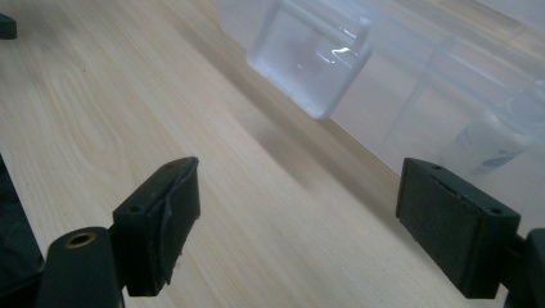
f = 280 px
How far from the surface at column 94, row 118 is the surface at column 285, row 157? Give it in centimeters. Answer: 15.9 cm.
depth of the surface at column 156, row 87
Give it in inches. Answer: 9.4 in.
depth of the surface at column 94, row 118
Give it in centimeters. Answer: 22.5 cm.
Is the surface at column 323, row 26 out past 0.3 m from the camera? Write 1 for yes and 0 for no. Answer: 0
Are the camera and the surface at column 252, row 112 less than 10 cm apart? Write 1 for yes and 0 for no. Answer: 0
